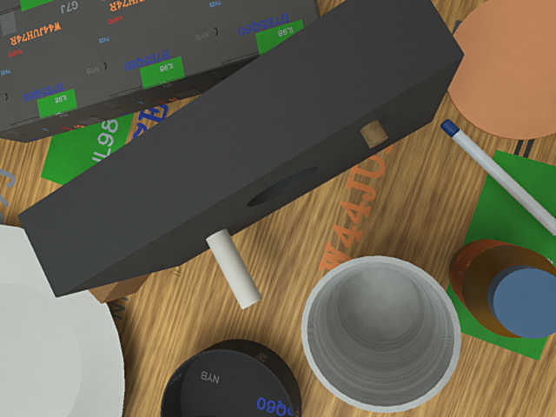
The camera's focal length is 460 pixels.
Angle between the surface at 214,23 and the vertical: 90 degrees
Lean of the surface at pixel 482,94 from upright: 90 degrees
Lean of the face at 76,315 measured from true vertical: 70 degrees
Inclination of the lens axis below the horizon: 77 degrees
